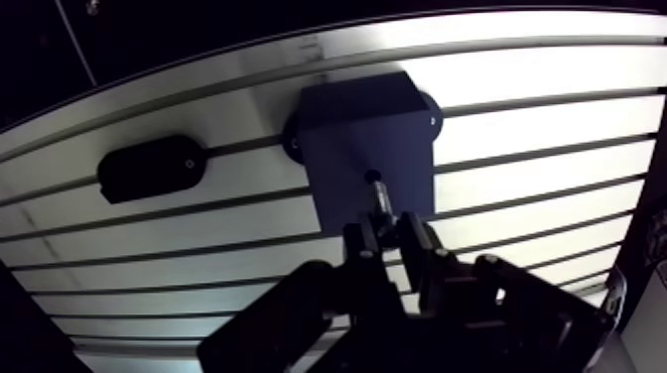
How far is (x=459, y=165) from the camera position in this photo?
301mm

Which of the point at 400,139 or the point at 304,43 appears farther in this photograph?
the point at 304,43

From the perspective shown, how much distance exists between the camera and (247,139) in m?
0.29

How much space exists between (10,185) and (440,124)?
0.42 m

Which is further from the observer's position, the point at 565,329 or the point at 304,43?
the point at 304,43

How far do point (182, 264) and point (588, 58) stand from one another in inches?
16.49

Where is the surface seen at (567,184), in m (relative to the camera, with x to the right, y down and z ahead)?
(0.236, -0.006, 0.307)

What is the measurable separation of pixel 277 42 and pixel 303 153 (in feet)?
0.28

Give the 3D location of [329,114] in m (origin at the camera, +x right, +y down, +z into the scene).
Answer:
(0.006, -0.043, 0.214)

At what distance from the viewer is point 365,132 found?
20.4 centimetres

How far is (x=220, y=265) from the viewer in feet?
1.19

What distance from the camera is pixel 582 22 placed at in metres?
0.22

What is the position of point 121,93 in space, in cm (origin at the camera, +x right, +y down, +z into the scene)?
(-15.2, -7.4, 25.9)

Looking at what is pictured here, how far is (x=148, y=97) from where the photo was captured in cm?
26.2

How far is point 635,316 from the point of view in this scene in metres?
1.97

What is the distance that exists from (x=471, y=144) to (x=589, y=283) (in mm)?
303

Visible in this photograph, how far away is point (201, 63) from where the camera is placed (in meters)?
0.25

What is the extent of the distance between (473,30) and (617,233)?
0.32 m

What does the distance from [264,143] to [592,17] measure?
28.3 cm

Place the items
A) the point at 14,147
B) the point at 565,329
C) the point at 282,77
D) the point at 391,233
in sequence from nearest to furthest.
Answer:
the point at 565,329, the point at 391,233, the point at 282,77, the point at 14,147

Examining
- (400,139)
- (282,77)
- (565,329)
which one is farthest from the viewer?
(282,77)

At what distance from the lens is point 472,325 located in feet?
0.29
